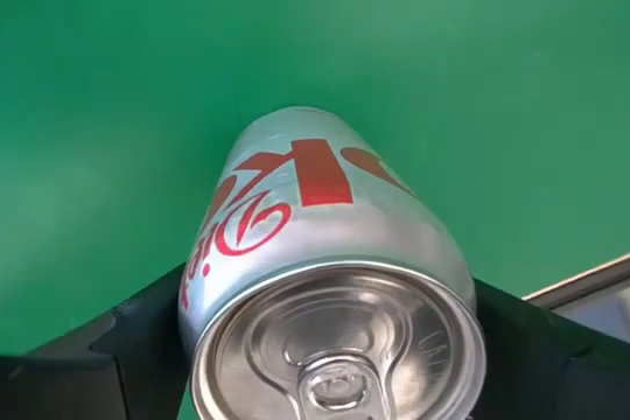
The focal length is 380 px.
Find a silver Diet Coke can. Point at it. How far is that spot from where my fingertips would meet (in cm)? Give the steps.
Where the fingertips would meet: at (317, 279), depth ≈ 11.0 cm
Silver Diet Coke can: at (331, 333), depth ≈ 8.9 cm
Forward = object depth - fingertip depth = 8.9 - 11.0 = -2.1 cm
Right of the fingertips ≈ 0.2 cm
Down from the fingertips ≈ 0.9 cm
Straight-line distance = √(forward² + right² + down²) = √((-2.1)² + 0.2² + 0.9²) = 2.3 cm
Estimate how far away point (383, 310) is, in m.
0.087
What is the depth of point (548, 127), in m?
0.187
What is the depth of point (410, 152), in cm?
18.5
